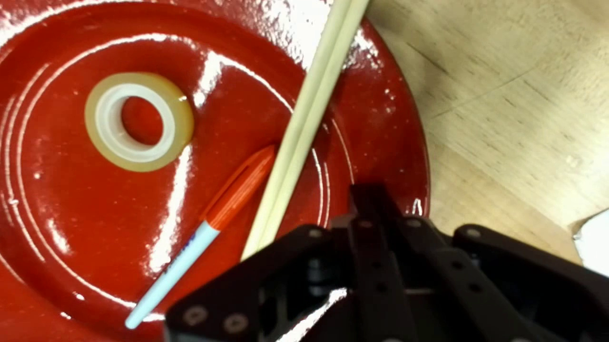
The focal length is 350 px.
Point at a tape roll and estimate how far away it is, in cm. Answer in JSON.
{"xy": [138, 157], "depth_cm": 17.3}
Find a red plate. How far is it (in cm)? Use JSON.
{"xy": [98, 223], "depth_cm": 19.5}
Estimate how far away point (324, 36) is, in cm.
14.3
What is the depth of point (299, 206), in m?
0.18
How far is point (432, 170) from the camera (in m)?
0.18
